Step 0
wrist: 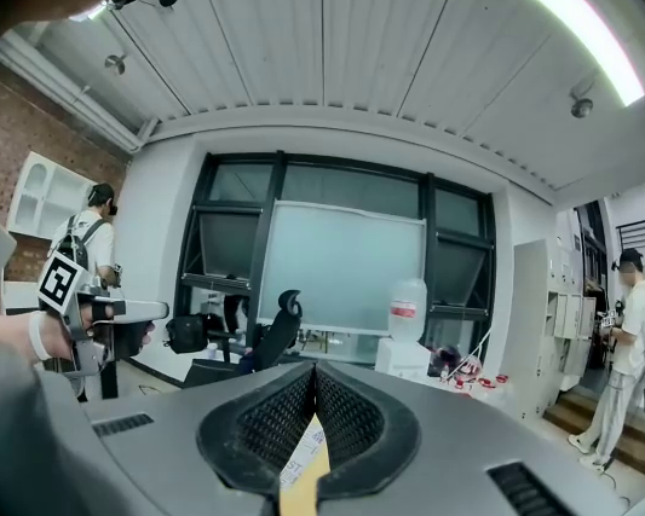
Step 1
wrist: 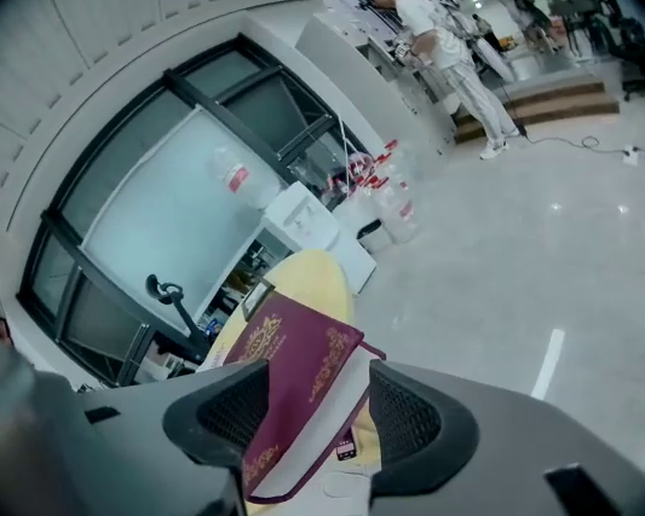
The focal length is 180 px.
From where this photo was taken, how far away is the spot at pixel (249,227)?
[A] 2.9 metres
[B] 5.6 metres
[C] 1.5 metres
[C]
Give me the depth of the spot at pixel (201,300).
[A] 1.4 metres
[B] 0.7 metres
[A]
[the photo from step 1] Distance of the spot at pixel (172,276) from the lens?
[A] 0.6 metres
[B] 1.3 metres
[B]
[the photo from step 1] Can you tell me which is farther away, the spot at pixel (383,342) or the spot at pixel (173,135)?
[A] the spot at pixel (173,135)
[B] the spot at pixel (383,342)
[A]
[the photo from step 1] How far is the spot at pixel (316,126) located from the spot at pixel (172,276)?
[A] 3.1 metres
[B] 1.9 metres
[B]
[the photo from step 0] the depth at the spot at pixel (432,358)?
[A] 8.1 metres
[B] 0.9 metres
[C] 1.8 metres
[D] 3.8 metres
[C]
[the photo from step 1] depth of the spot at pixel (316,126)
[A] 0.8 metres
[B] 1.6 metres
[B]
